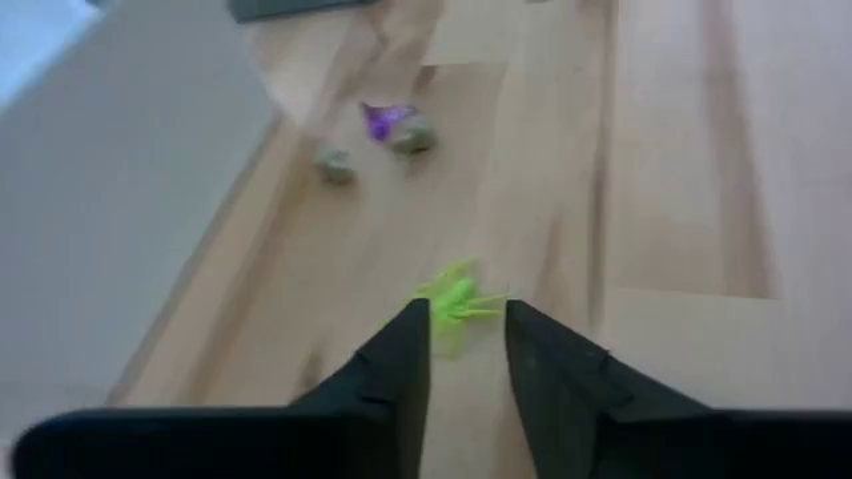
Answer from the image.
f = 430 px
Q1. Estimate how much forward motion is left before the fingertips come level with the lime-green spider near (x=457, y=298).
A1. 2.6 cm

